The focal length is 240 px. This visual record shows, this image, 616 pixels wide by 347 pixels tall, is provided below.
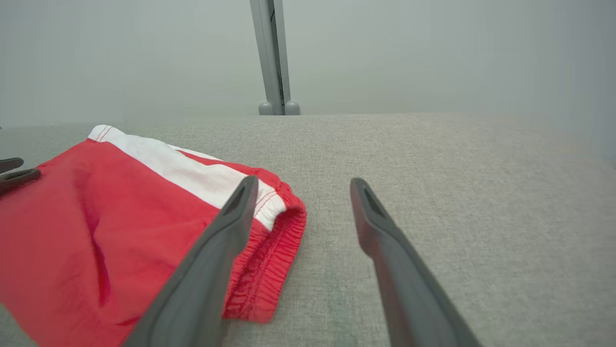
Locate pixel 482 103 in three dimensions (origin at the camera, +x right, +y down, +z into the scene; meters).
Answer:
(0.443, -0.170, 0.579)

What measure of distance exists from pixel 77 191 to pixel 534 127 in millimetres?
503

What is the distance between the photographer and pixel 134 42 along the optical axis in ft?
1.749

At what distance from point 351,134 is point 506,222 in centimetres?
17.3

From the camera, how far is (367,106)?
0.608 m

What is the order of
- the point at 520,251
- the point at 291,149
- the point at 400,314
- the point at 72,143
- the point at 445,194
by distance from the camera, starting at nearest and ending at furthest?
1. the point at 400,314
2. the point at 520,251
3. the point at 445,194
4. the point at 291,149
5. the point at 72,143

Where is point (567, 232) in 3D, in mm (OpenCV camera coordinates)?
(205, 48, 173)

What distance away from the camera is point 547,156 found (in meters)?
0.242

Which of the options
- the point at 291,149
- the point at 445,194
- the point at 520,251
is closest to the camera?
the point at 520,251

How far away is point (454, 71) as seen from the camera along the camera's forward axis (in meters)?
0.533

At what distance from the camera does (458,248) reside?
0.167 metres

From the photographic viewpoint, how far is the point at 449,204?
19.7 centimetres

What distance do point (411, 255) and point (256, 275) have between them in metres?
0.110

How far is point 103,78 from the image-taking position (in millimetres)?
597

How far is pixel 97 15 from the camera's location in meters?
0.497

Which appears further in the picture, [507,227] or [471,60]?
[471,60]

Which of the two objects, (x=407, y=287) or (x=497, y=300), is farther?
(x=497, y=300)

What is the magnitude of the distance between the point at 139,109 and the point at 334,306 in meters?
0.759

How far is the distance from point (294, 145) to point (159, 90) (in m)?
0.542

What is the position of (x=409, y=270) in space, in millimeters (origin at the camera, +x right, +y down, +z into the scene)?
(29, 28, 66)

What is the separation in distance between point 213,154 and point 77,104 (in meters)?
0.712

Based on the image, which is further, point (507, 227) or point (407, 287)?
point (507, 227)

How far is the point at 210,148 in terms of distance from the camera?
0.271 m
